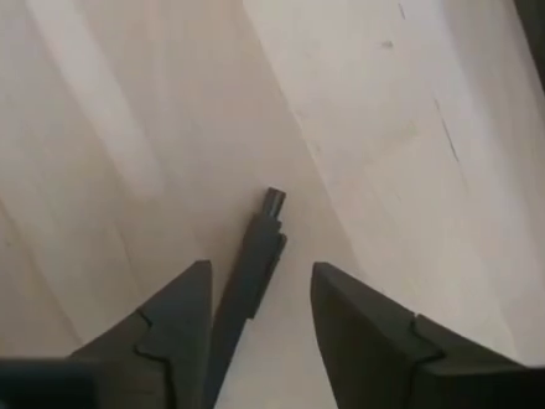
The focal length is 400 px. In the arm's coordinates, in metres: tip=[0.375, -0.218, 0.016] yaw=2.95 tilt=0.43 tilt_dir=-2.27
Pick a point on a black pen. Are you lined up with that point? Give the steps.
Black pen: pixel (249, 268)
Spot straight below the gripper: (239, 278)
Offset right in the image ≈ 0.003 m
Offset up in the image ≈ 0.004 m
Image right, in the arm's axes = (cos(yaw), sin(yaw)) = (cos(2.95), sin(2.95)) = (-0.982, 0.190)
Image up, in the arm's axes = (-sin(yaw), cos(yaw)) = (-0.190, -0.982)
Move = offset right · image right + offset up · image up = 0.003 · (-0.982, 0.190) + 0.004 · (-0.190, -0.982) = (-0.004, -0.003) m
New position = tip + move = (0.375, -0.218) + (-0.004, -0.003) = (0.371, -0.221) m
Distance to move = √((-0.004)² + (-0.003)²) = 0.005 m
Lined up (within 0.02 m)? 0.005 < 0.02, so yes
